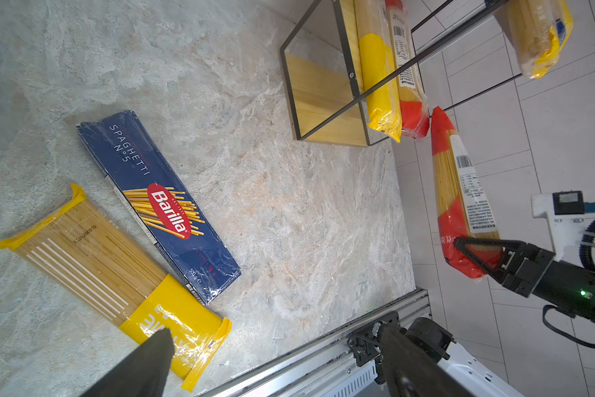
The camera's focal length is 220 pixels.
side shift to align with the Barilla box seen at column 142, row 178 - 18.2 centimetres to the left
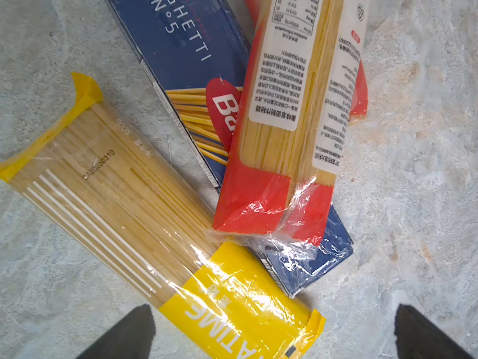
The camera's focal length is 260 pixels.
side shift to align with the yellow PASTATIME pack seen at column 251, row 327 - 2.1 centimetres to the left
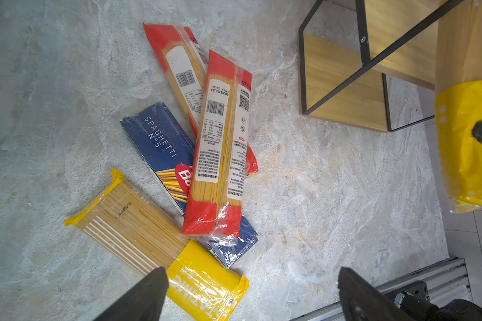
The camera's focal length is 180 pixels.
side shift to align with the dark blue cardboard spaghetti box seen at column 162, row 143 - 14.2 centimetres to the left
